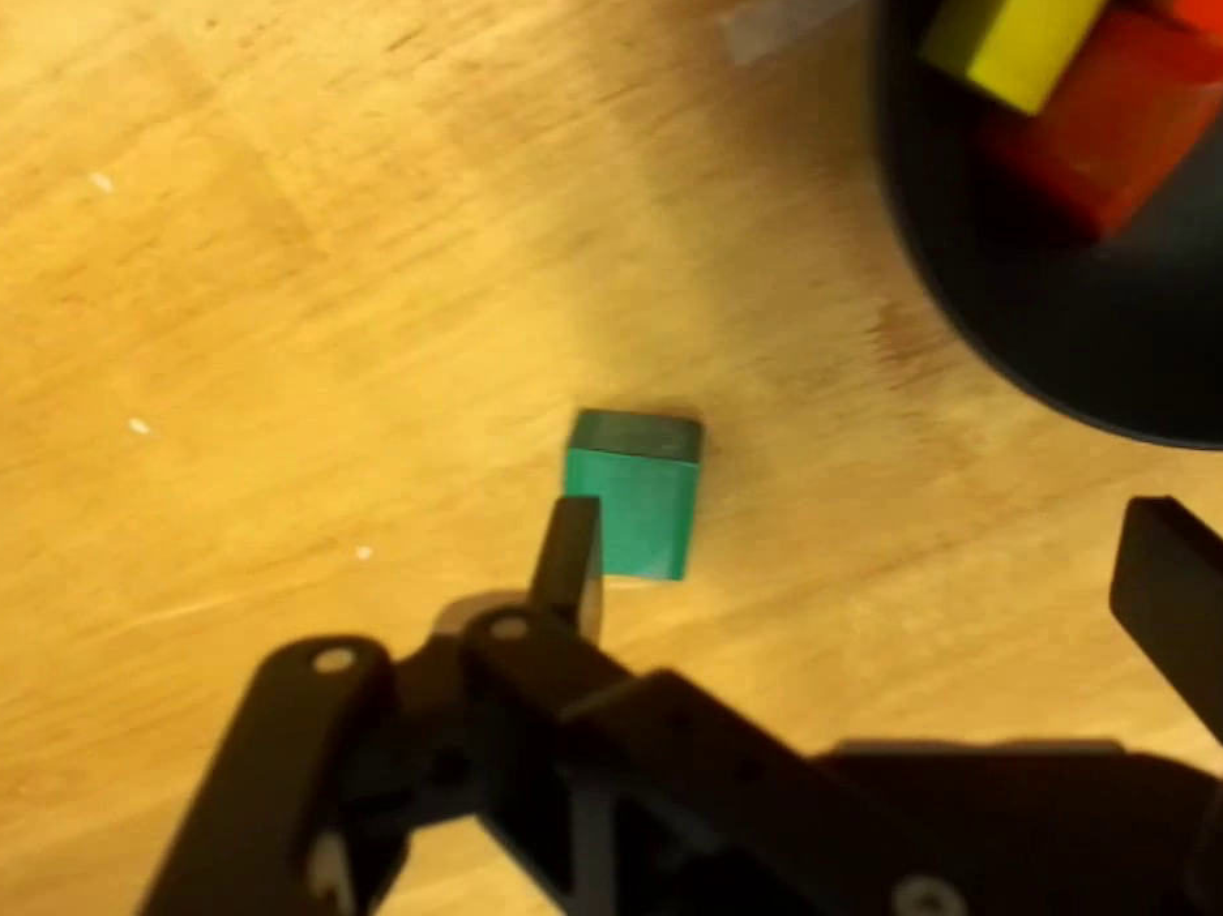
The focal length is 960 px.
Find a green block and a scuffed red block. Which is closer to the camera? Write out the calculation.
Green block: at (632, 450), depth ≈ 26.2 cm
Scuffed red block: at (1147, 82), depth ≈ 20.6 cm
Compare the depths: 20.6 < 26.2
Closer to the camera: scuffed red block
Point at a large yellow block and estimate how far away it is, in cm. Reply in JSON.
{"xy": [1009, 30], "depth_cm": 19.7}
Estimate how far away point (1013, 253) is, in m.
0.233
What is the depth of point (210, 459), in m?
0.296
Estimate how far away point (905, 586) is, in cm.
30.8
